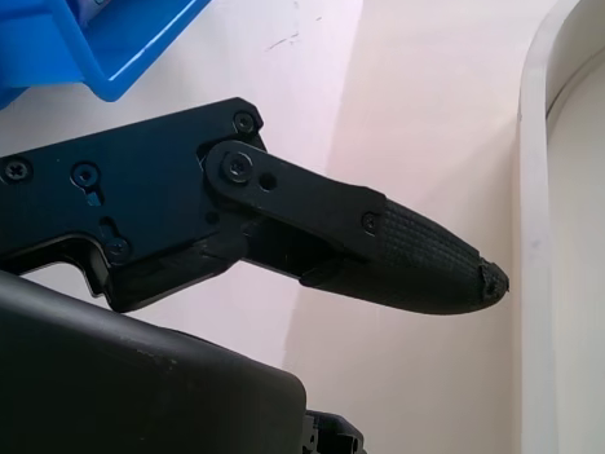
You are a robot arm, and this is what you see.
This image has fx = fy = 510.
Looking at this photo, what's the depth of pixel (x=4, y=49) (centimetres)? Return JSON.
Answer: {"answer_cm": 19.4}
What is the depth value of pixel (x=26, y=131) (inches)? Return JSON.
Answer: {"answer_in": 9.6}
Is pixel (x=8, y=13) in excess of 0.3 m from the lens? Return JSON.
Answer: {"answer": false}
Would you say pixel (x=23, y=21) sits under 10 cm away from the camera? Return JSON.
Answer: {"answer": false}
